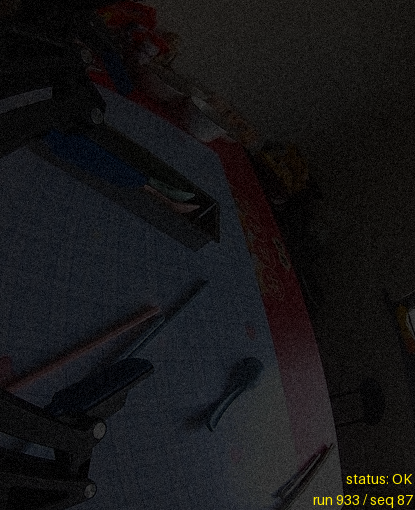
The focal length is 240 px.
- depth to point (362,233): 109.2 cm.
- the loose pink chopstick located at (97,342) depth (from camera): 17.6 cm.
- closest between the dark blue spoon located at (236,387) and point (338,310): The dark blue spoon located at (236,387).
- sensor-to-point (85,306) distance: 19.1 cm.
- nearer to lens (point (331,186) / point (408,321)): Point (408,321).
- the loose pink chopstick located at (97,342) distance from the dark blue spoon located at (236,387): 17.3 cm.
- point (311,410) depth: 35.2 cm.
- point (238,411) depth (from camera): 24.5 cm.
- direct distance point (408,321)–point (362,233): 53.2 cm.
